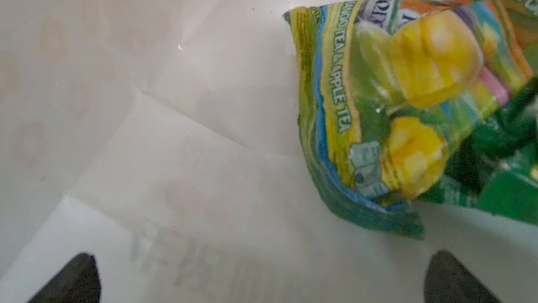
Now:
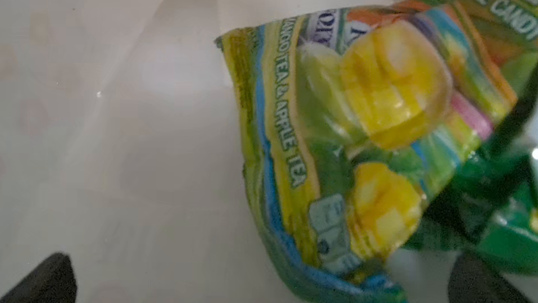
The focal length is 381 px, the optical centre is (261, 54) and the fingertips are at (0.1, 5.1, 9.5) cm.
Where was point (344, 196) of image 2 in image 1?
[380, 143]
